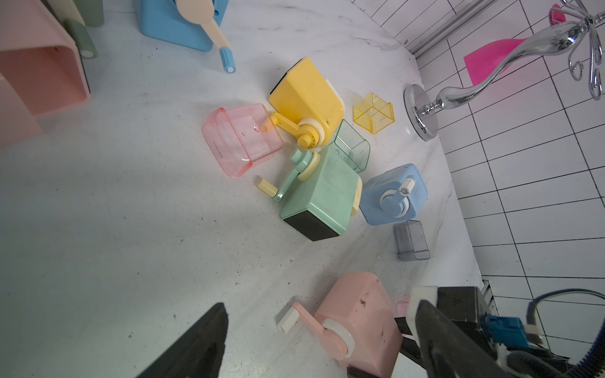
The width of the pink pencil sharpener at column 242, row 138 is 6.3 cm.
The photo places the pink pencil sharpener at column 242, row 138 at a depth of 18.8 cm.
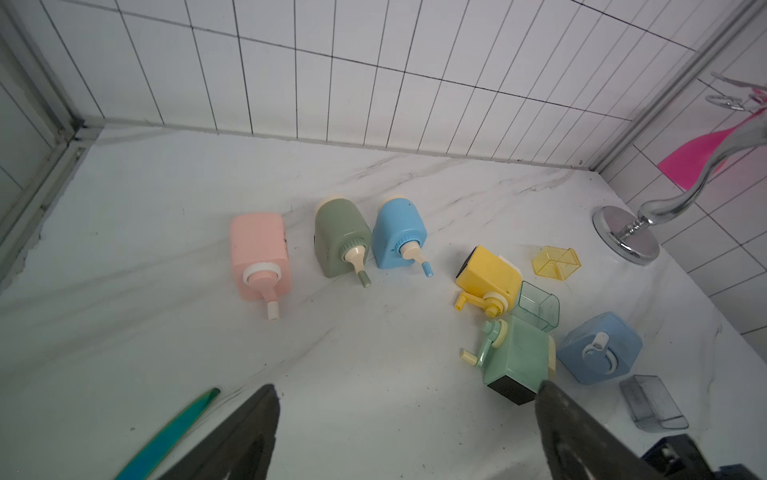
The photo places the pink soap dispenser at a depth of 27.2 cm.
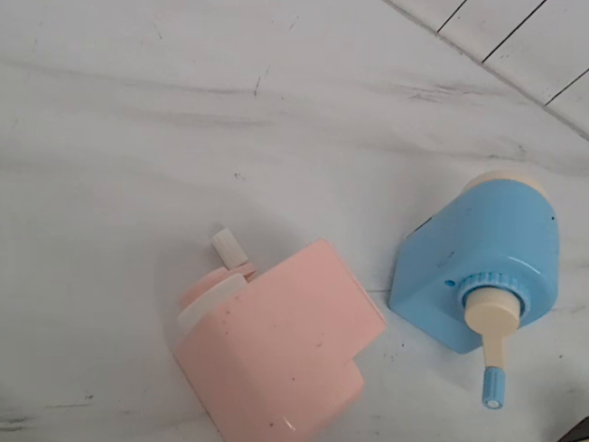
The photo places the pink sharpener at column 273, row 333 at a depth of 24.8 cm.
